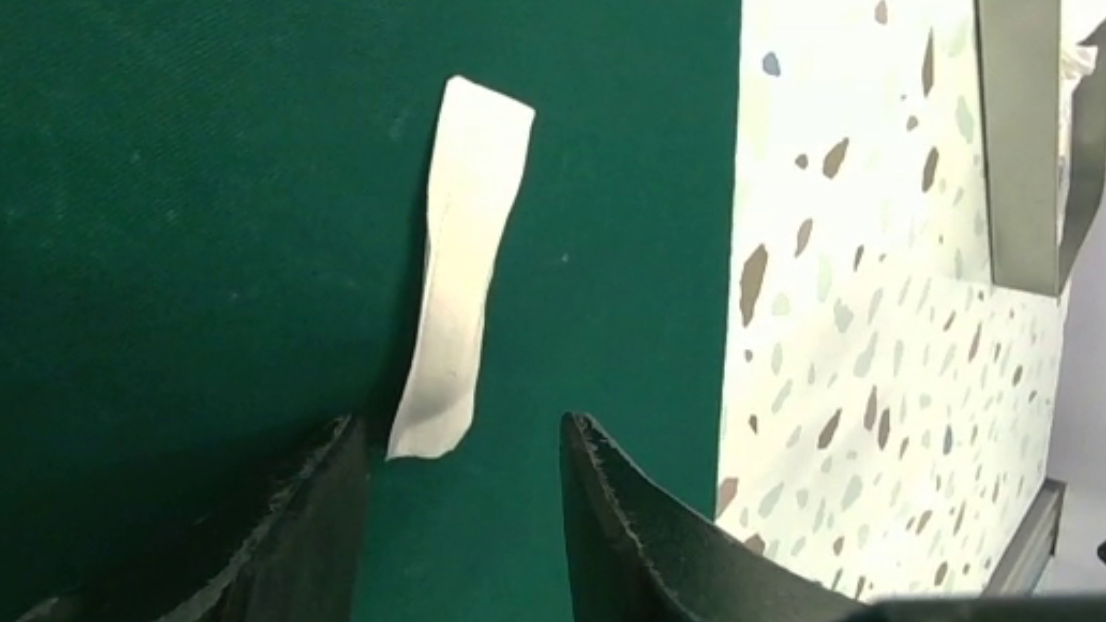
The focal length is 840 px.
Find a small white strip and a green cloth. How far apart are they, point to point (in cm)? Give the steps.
Small white strip: at (485, 125), depth ~ 15.7 cm
Green cloth: at (146, 18), depth ~ 10.9 cm
Offset in the image plane ~ 4.4 cm
Depth offset = 15.7 - 10.9 = 4.8 cm
Distance = sqrt(offset in the image plane**2 + depth offset**2) = sqrt(4.4**2 + 4.8**2) = 6.5 cm
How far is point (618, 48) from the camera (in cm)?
18.0
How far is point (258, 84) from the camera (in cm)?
12.3
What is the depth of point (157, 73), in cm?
11.2
